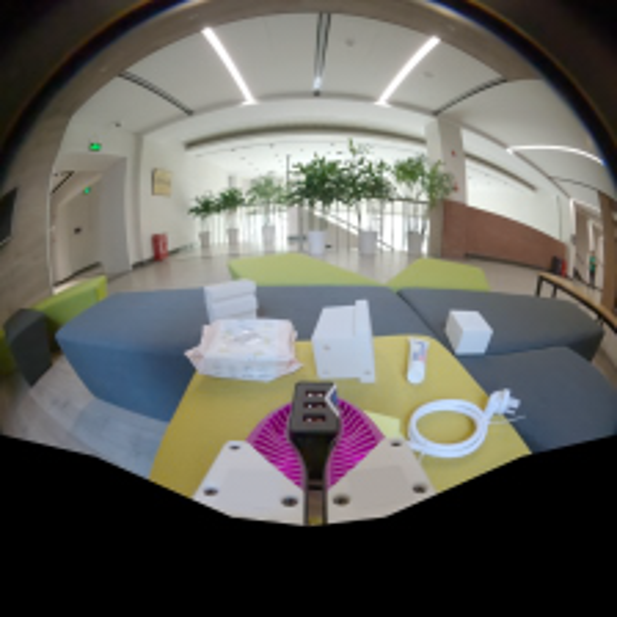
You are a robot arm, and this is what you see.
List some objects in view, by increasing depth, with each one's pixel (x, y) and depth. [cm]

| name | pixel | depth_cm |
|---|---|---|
| white coiled cable | [502, 400] | 20.5 |
| white box | [342, 337] | 28.3 |
| wet wipes package | [229, 348] | 31.1 |
| white box | [466, 331] | 41.2 |
| white box | [235, 298] | 50.2 |
| green sofa | [433, 274] | 109.4 |
| green sofa | [274, 268] | 119.1 |
| green potted plant | [318, 183] | 347.5 |
| green potted plant | [364, 180] | 354.6 |
| green potted plant | [425, 185] | 366.2 |
| red fire extinguisher | [161, 243] | 408.5 |
| green potted plant | [229, 199] | 517.3 |
| green potted plant | [265, 191] | 517.4 |
| green potted plant | [205, 207] | 518.9 |

